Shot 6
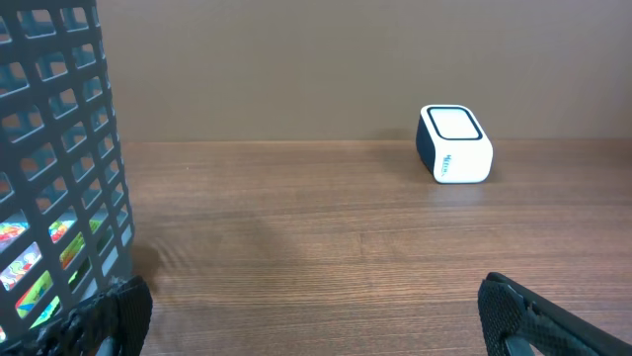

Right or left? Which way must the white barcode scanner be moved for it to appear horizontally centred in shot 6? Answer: left
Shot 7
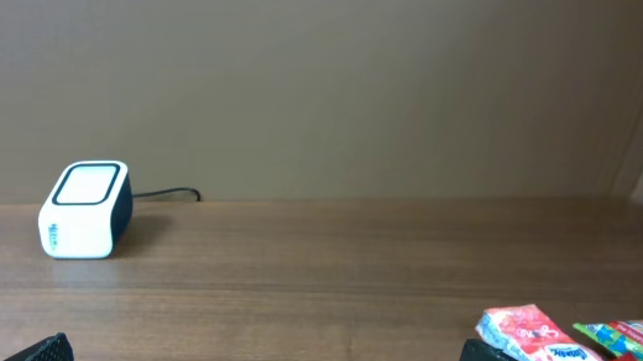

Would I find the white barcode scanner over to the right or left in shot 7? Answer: left
